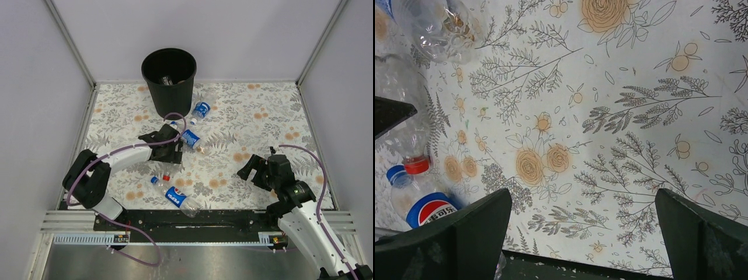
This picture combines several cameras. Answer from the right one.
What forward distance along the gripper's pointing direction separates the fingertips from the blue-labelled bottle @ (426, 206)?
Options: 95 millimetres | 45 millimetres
95 millimetres
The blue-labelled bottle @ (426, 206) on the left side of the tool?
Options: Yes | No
Yes
